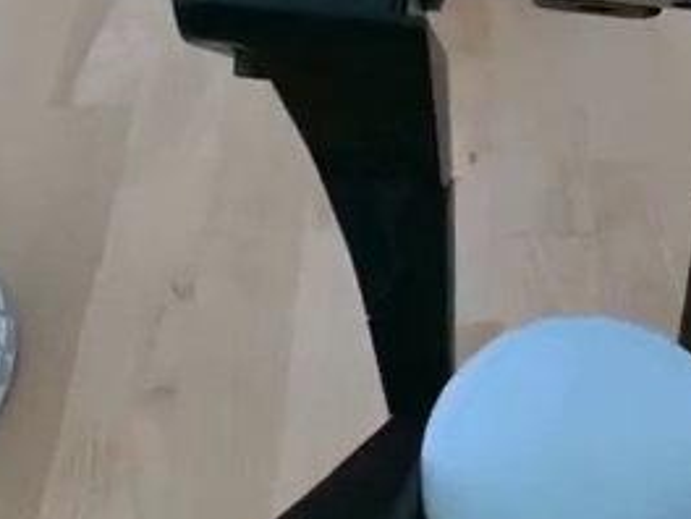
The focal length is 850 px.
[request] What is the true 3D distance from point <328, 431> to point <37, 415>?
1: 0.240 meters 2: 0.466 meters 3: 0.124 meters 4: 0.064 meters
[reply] 3: 0.124 meters
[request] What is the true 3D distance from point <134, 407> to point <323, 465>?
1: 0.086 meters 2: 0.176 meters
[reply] 1: 0.086 meters
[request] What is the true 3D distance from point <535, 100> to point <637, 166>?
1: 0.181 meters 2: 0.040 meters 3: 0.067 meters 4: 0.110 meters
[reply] 3: 0.067 meters
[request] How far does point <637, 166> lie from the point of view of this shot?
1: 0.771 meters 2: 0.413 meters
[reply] 2: 0.413 meters
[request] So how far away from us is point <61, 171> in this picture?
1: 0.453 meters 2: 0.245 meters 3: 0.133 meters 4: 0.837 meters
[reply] 1: 0.453 meters
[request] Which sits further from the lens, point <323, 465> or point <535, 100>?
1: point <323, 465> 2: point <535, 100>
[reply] 2: point <535, 100>
